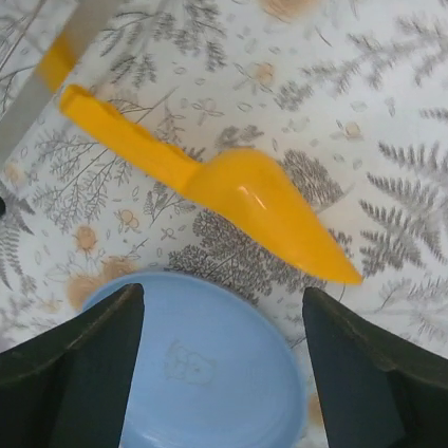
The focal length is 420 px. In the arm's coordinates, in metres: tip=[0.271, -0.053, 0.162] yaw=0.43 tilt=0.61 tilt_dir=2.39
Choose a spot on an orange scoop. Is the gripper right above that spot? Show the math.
Orange scoop: pixel (245, 198)
Going straight down, the gripper lands at: (267, 226)
Offset right in the picture ≈ -0.014 m
Offset up in the picture ≈ 0.015 m
Picture right, in the arm's axes = (cos(yaw), sin(yaw)) = (cos(0.43), sin(0.43)) = (0.909, 0.417)
Picture up, in the arm's axes = (-sin(yaw), cos(yaw)) = (-0.417, 0.909)
Move = offset right * picture right + offset up * picture up = -0.014 * (0.909, 0.417) + 0.015 * (-0.417, 0.909) = (-0.019, 0.008) m
Target = tip + move = (0.271, -0.053) + (-0.019, 0.008) = (0.252, -0.045) m
Length of the move = sqrt((-0.019)^2 + 0.008^2) = 0.021 m
Lined up (within 0.02 m)? 0.021 >= 0.02, so no
